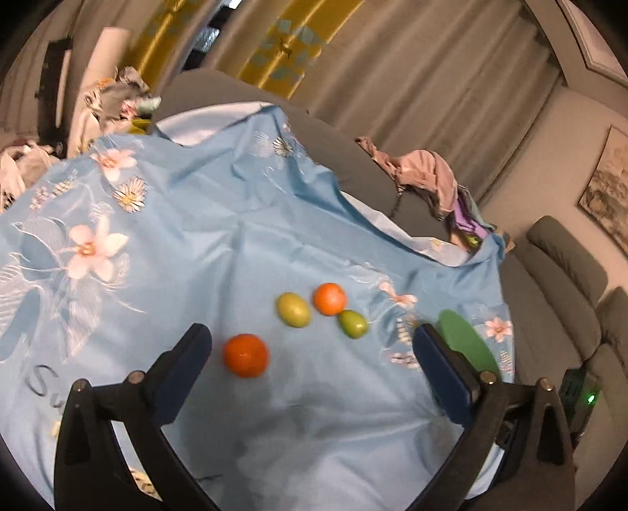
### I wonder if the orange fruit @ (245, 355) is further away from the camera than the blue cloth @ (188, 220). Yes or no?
no

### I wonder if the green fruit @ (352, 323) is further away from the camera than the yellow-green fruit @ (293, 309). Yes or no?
yes

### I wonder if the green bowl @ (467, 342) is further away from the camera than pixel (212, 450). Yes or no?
yes

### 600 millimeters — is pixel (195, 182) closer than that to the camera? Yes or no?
yes

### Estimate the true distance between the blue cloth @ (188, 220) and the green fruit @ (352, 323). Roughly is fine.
roughly 10 inches

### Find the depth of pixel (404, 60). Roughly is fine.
roughly 31 inches

